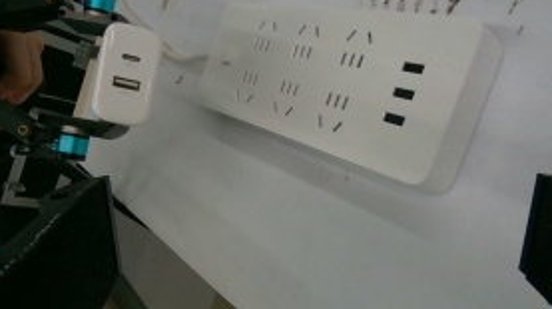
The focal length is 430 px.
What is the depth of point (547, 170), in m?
0.196
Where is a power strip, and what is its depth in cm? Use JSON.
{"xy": [365, 82], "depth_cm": 24.1}
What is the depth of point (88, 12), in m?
0.225
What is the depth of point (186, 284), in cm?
149.6
